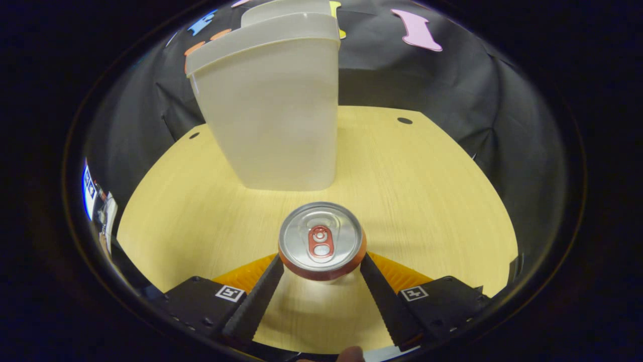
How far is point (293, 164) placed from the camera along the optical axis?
230 mm

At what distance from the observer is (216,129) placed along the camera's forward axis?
177 mm

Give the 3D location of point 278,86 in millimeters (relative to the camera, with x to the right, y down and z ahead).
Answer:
(-48, -120, 135)

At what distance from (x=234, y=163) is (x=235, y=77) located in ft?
0.512

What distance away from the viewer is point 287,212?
241 mm

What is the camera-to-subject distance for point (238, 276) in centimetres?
8.7

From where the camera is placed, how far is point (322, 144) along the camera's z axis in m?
0.205

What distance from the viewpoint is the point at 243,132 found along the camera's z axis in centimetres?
18.4

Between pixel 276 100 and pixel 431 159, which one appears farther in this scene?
pixel 431 159

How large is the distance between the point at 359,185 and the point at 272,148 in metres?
0.160

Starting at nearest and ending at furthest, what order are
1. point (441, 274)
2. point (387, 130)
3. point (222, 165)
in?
point (441, 274), point (222, 165), point (387, 130)

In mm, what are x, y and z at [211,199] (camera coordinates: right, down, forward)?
(-221, 30, 263)

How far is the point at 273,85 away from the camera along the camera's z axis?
13.3 cm

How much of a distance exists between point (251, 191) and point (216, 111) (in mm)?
174

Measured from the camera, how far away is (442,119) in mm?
507

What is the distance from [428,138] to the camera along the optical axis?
382mm

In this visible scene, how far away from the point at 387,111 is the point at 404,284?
626mm

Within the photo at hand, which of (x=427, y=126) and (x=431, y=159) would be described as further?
(x=427, y=126)

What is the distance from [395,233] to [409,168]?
168 mm

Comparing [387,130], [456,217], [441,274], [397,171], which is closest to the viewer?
[441,274]

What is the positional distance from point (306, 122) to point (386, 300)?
20.6 centimetres

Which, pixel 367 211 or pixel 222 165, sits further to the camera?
pixel 222 165

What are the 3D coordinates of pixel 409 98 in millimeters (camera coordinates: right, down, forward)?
(357, -410, 493)
